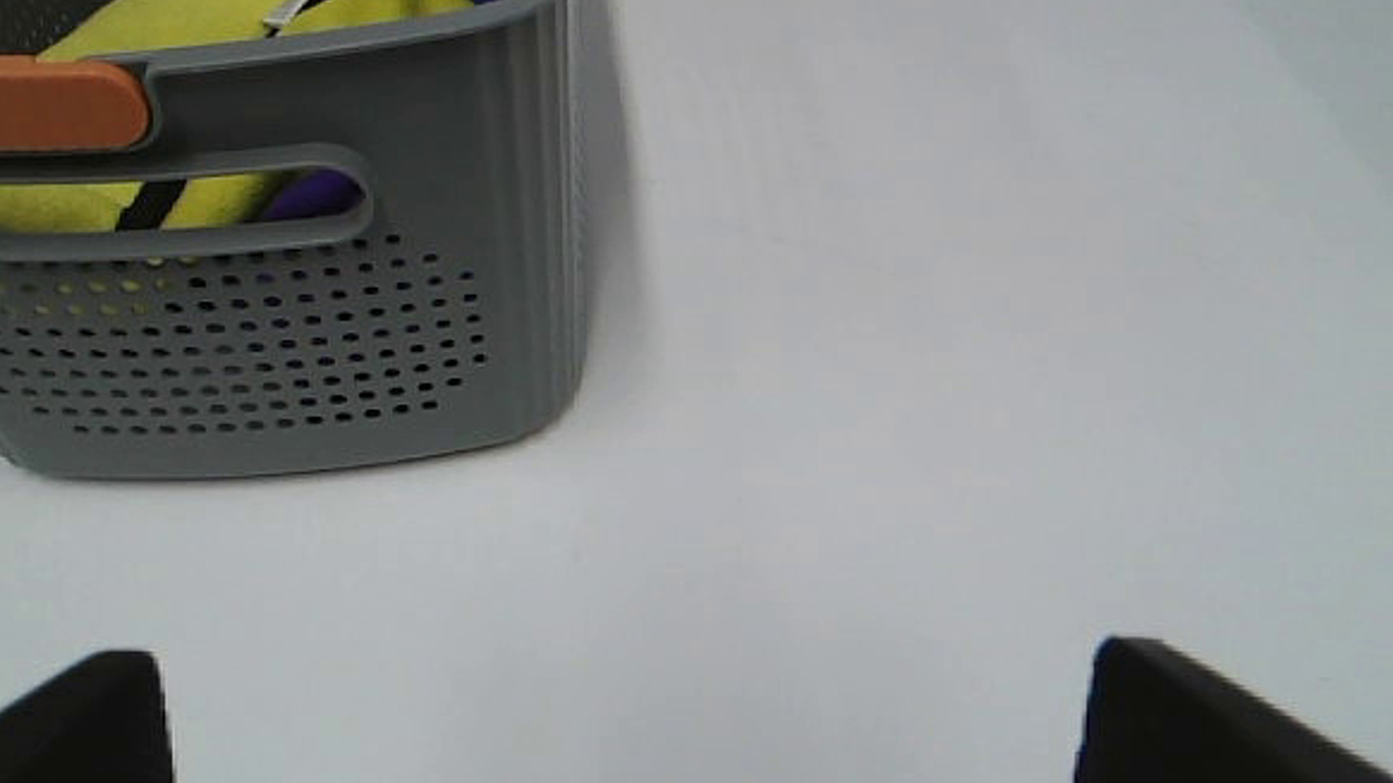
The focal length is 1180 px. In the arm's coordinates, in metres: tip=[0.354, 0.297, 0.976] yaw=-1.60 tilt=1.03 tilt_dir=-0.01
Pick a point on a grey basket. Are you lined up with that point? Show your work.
Grey basket: pixel (295, 252)
Where the gripper would land, going straight down: below the picture
Offset right in the picture ≈ -0.094 m
Offset up in the picture ≈ 0.199 m
Picture right, in the arm's axes = (cos(yaw), sin(yaw)) = (cos(-1.60), sin(-1.60)) = (-0.029, -1.000)
Picture up, in the arm's axes = (-sin(yaw), cos(yaw)) = (1.000, -0.029)
Move = offset right * picture right + offset up * picture up = -0.094 * (-0.029, -1.000) + 0.199 * (1.000, -0.029) = (0.202, 0.088) m
Goal = tip + move = (0.354, 0.297) + (0.202, 0.088) = (0.556, 0.385) m
Length of the move = sqrt(0.202^2 + 0.088^2) = 0.220 m
Lined up (within 0.02 m)? 0.220 >= 0.02, so no
